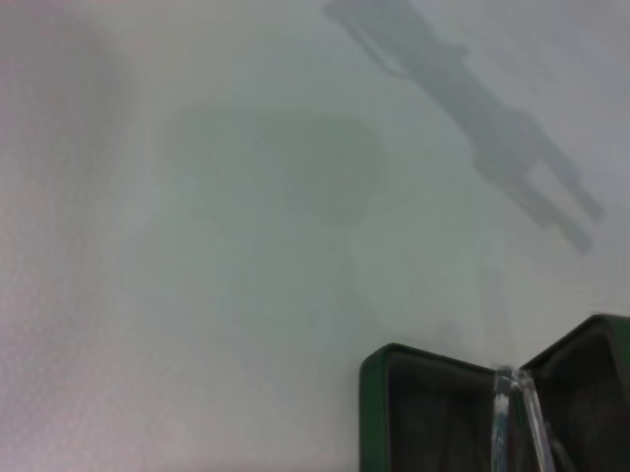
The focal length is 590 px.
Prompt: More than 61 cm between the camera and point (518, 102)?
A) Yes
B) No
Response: B

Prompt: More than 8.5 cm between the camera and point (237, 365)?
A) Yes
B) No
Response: A

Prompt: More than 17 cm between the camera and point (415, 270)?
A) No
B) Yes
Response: B

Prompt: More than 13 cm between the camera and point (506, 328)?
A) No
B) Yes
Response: B

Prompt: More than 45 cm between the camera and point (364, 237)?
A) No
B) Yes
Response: A

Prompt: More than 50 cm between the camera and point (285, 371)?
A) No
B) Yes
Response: A

